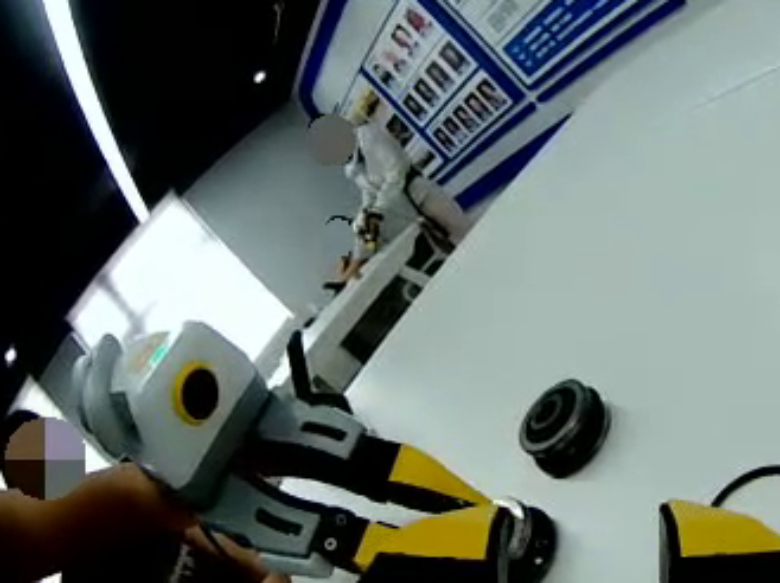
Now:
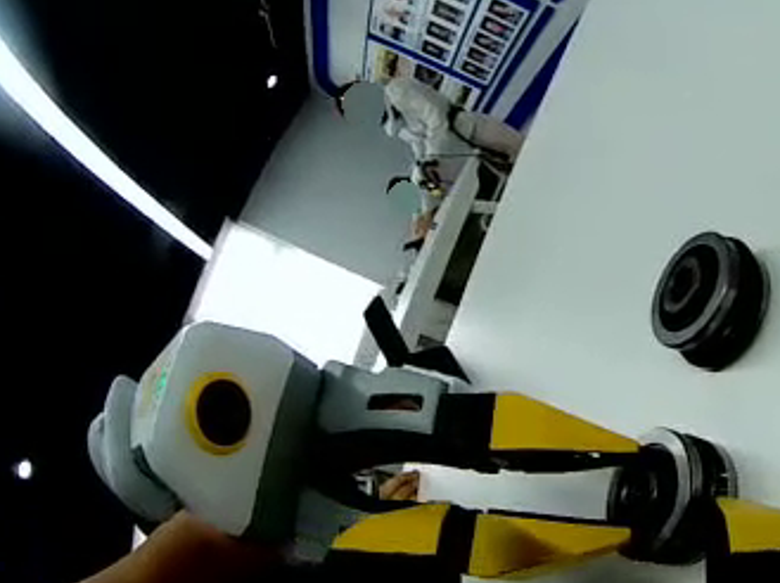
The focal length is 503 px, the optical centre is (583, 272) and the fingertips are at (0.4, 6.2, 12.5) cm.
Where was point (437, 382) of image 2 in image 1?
[358, 425]
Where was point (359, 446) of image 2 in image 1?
[284, 453]
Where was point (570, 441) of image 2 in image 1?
[441, 493]
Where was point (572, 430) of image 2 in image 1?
[452, 483]
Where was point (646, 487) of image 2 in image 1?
[499, 535]
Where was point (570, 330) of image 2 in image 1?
[457, 417]
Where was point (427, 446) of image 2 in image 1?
[338, 468]
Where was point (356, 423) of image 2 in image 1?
[289, 437]
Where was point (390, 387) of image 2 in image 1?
[321, 419]
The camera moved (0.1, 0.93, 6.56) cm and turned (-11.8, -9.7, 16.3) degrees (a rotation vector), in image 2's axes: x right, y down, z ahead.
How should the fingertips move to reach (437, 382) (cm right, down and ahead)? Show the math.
In image 1: (358, 425)
Lens distortion: too large to triangulate
Estimated depth: about 16.6 cm
Right of the camera: about -5.1 cm
Down from the camera: about 3.8 cm
From the fingertips = (right, down, depth) - fingertips = (-5.1, 3.8, 16.6) - (0.4, 6.2, 12.5) = (-5.5, -2.4, 4.1) cm
Would the fingertips close on that exact spot? no
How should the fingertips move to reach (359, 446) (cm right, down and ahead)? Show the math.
In image 1: (284, 453)
Lens distortion: too large to triangulate
Estimated depth: about 15.7 cm
Right of the camera: about -7.9 cm
Down from the camera: about 6.1 cm
From the fingertips = (right, down, depth) - fingertips = (-7.9, 6.1, 15.7) - (0.4, 6.2, 12.5) = (-8.3, -0.1, 3.2) cm
Would the fingertips close on that exact spot? no
